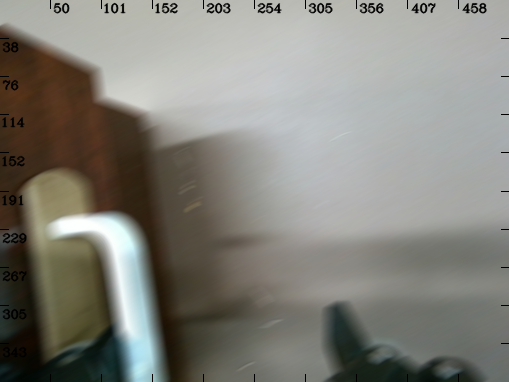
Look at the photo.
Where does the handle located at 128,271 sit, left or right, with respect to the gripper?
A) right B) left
B) left
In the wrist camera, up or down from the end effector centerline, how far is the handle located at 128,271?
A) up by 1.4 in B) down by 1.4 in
A) up by 1.4 in
